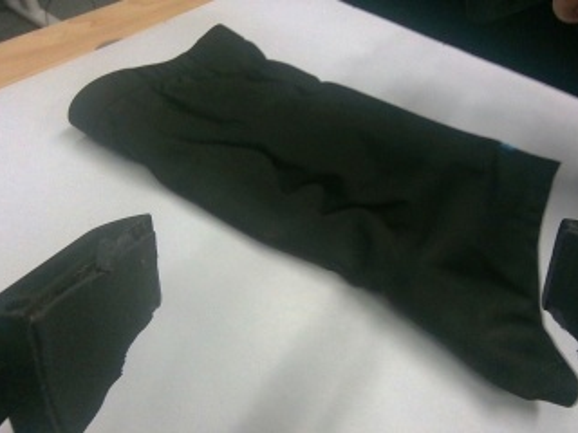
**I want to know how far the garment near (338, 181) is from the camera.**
Around 0.281 metres

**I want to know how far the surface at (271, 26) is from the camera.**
Around 0.425 metres

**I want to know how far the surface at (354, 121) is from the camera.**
Around 0.325 metres

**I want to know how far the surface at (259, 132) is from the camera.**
Around 0.302 metres

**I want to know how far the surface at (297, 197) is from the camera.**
Around 0.256 metres

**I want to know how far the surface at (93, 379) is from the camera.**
Around 0.069 metres

